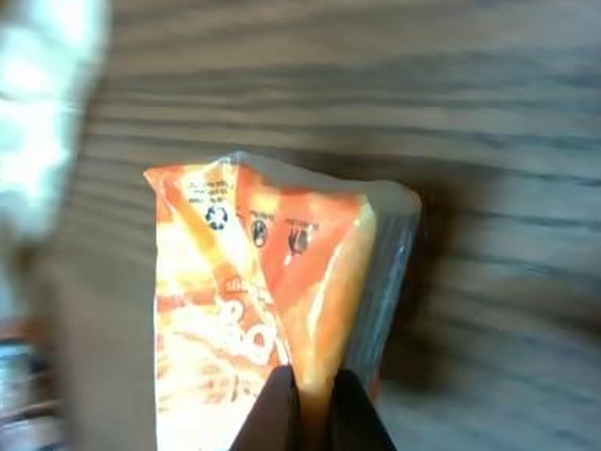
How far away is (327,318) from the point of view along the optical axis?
0.261 ft

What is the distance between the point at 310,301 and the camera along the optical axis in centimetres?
8.0

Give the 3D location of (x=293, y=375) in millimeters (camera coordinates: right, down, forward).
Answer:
(-1, 26, 89)

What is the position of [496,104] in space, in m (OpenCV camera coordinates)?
(0.041, -0.025, 0.102)

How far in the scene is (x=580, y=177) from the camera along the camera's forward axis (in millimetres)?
95

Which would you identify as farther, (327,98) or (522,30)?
(327,98)

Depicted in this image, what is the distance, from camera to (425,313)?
4.69 inches

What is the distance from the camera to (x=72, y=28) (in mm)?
189

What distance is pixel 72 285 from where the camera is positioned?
220 mm

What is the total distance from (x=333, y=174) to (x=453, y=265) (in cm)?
3.8

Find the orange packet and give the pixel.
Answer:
(251,290)

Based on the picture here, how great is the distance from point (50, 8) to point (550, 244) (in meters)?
0.197

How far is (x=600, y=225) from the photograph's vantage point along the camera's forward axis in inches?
3.68

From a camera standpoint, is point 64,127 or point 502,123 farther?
point 64,127

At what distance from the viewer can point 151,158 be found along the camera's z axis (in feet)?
0.572

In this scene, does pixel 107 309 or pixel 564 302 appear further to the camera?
pixel 107 309

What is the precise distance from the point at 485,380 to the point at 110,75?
0.158 m
